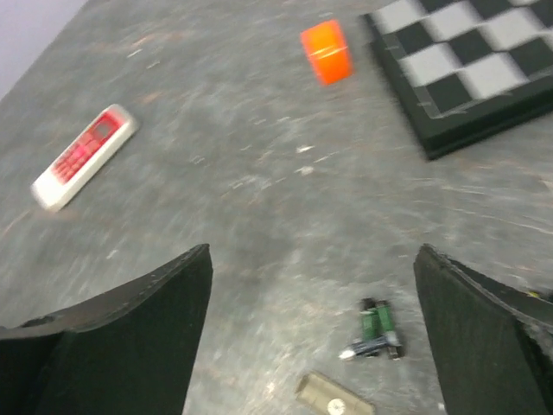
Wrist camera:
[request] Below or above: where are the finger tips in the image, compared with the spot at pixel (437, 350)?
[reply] Above
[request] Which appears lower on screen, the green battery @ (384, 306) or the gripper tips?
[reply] The green battery @ (384, 306)
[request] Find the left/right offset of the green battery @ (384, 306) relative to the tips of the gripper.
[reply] Right 53 mm
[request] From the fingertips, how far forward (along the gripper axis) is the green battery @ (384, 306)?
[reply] ~41 mm
